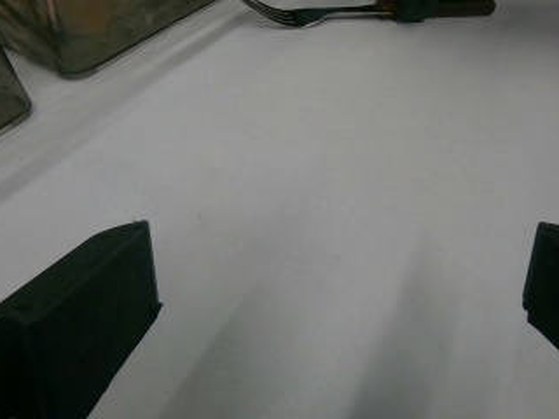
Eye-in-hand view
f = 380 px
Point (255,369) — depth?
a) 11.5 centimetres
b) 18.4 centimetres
a) 11.5 centimetres
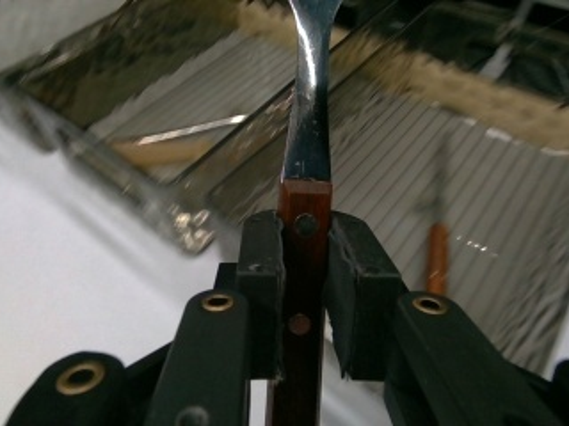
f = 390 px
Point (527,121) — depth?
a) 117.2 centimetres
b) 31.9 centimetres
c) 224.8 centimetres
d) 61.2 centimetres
b) 31.9 centimetres
